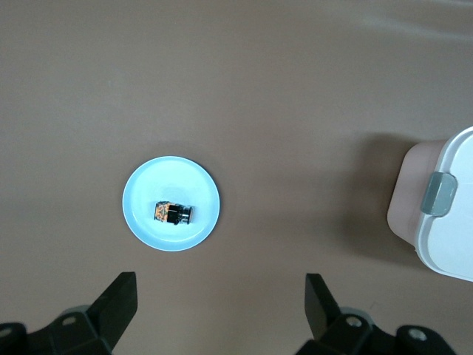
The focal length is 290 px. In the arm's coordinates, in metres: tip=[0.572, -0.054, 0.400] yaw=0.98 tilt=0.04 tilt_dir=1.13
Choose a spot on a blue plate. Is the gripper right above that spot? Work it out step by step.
Blue plate: pixel (173, 179)
Where the gripper would land: (225, 195)
Gap right in the picture ≈ -0.101 m
Gap up in the picture ≈ 0.034 m
Picture right, in the arm's axes = (cos(yaw), sin(yaw)) = (cos(0.98), sin(0.98)) = (0.557, 0.830)
Picture up, in the arm's axes = (-sin(yaw), cos(yaw)) = (-0.830, 0.557)
Move = gap right * picture right + gap up * picture up = -0.101 * (0.557, 0.830) + 0.034 * (-0.830, 0.557) = (-0.084, -0.065) m
New position = tip + move = (0.572, -0.054) + (-0.084, -0.065) = (0.488, -0.119) m
Length of the move = sqrt((-0.084)^2 + (-0.065)^2) = 0.106 m
Lined up (within 0.02 m)? 0.106 >= 0.02, so no
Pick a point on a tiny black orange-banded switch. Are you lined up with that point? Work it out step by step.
Tiny black orange-banded switch: pixel (170, 212)
Where the gripper would land: (225, 195)
Gap right in the picture ≈ -0.104 m
Gap up in the picture ≈ -0.026 m
Picture right, in the arm's axes = (cos(yaw), sin(yaw)) = (cos(0.98), sin(0.98)) = (0.557, 0.830)
Picture up, in the arm's axes = (-sin(yaw), cos(yaw)) = (-0.830, 0.557)
Move = gap right * picture right + gap up * picture up = -0.104 * (0.557, 0.830) + (-0.026) * (-0.830, 0.557) = (-0.036, -0.101) m
New position = tip + move = (0.572, -0.054) + (-0.036, -0.101) = (0.536, -0.155) m
Length of the move = sqrt((-0.036)^2 + (-0.101)^2) = 0.107 m
Lined up (within 0.02 m)? 0.107 >= 0.02, so no
